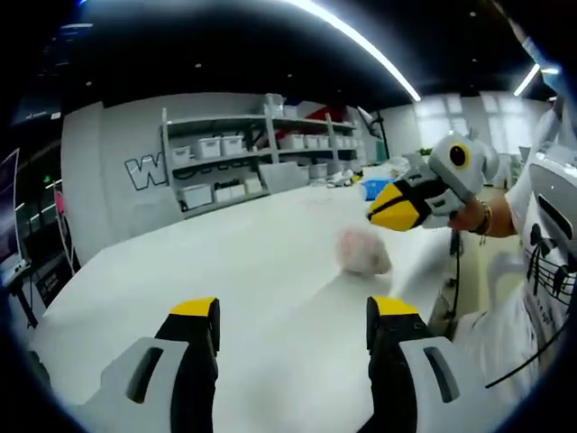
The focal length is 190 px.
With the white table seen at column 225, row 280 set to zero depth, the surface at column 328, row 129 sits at 10.5 ft.
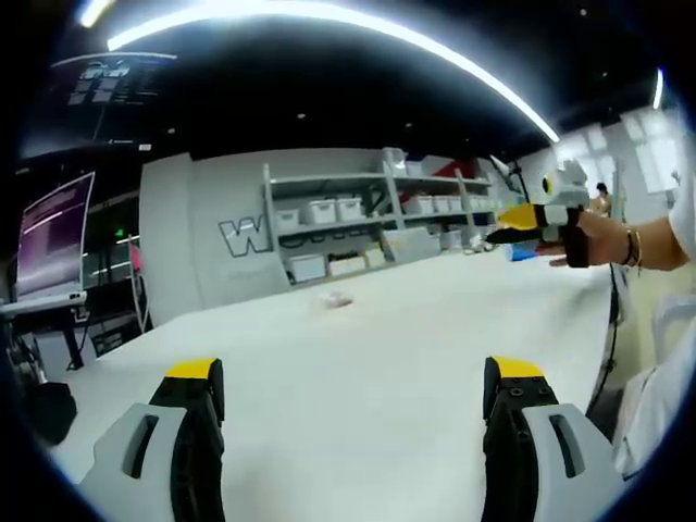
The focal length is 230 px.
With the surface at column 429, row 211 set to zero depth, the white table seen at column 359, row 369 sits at -9.2 ft.
